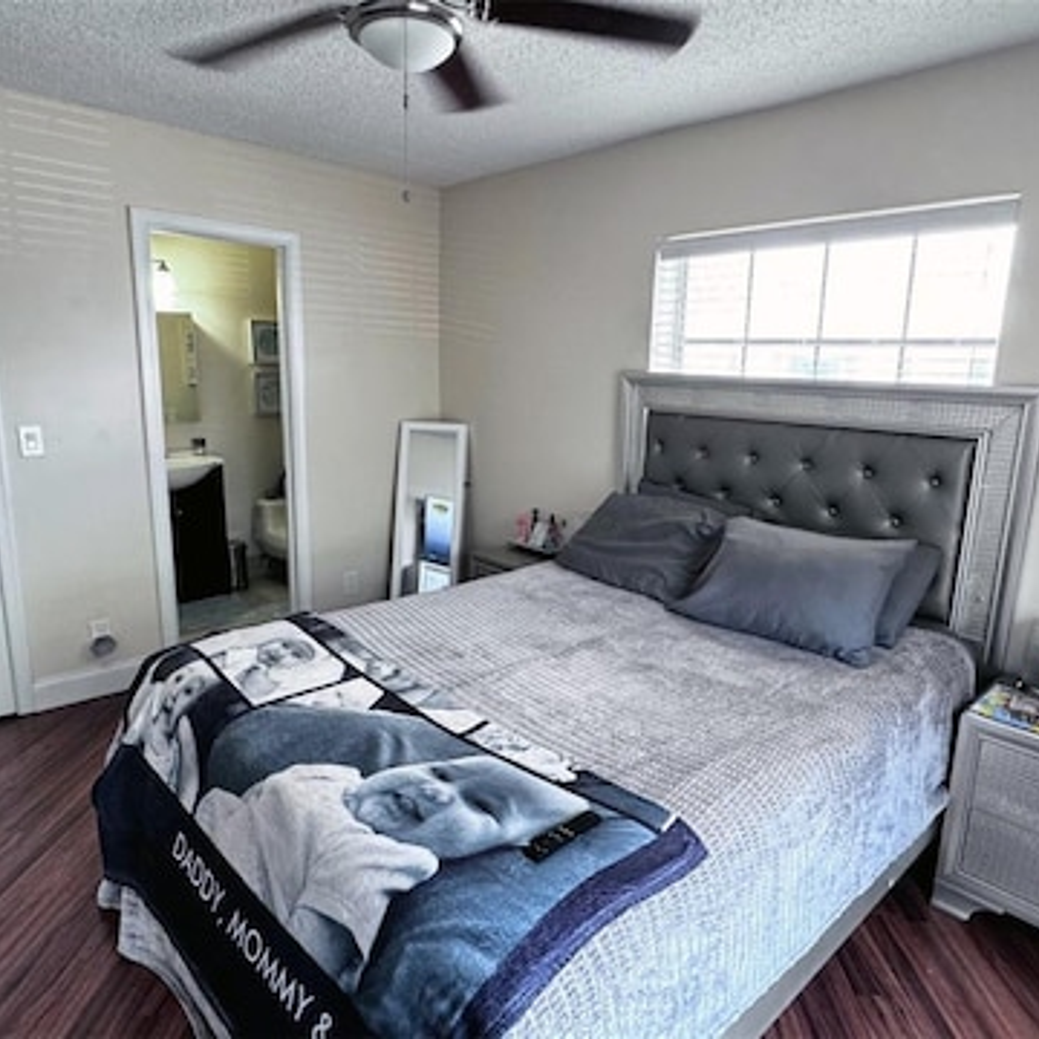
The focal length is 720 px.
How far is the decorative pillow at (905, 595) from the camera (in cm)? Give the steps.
Edges: (934, 545), (877, 647)
True size ≈ 33.7 cm
Apparent size = sqrt((934 - 877)^2 + (647 - 545)^2) = 117 px
Depth = focal length * true size / apparent size = 720 * 33.7 / 117 = 207.4 cm
